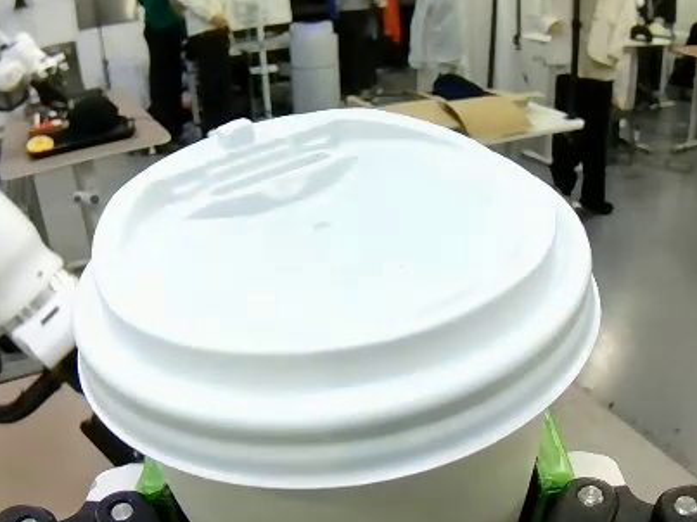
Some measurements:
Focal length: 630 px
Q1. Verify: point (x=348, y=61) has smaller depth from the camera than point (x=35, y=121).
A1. No.

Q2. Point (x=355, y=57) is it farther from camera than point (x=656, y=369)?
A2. Yes.

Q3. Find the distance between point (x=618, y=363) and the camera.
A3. 7.6 feet.

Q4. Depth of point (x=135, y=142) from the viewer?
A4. 6.5 feet.

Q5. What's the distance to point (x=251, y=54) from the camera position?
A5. 16.5 feet.

